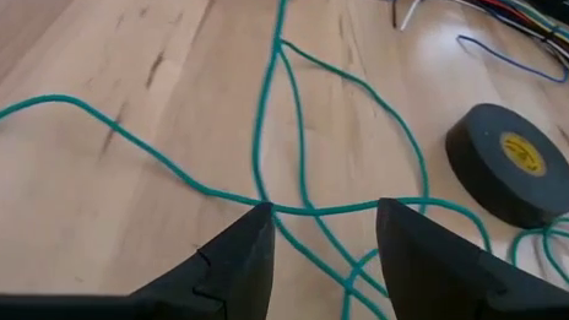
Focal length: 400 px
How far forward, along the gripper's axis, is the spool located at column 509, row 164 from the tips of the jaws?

About 4.0 inches along the axis.

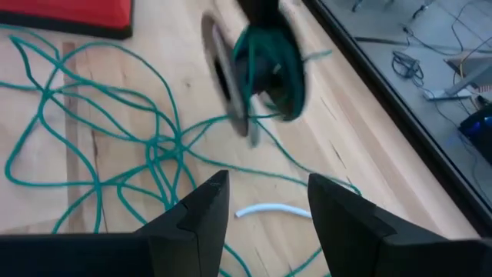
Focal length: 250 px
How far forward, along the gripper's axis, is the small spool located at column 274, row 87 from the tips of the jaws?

About 1.6 inches along the axis.

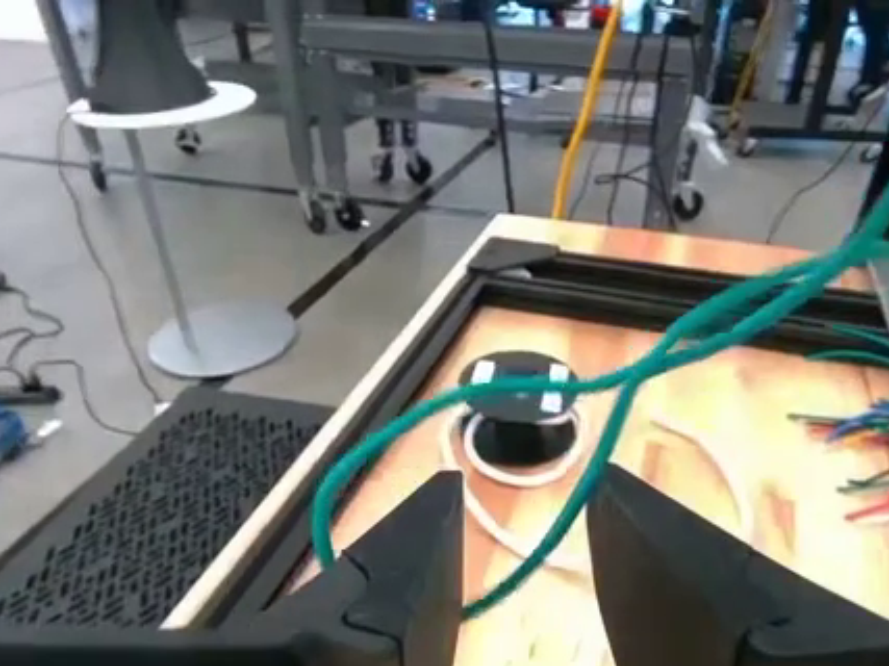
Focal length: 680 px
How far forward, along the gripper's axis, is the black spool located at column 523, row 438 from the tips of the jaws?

About 10.1 inches along the axis.

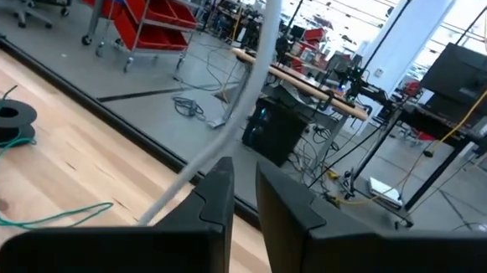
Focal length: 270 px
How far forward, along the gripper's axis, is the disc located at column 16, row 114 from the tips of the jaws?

About 10.0 inches along the axis.

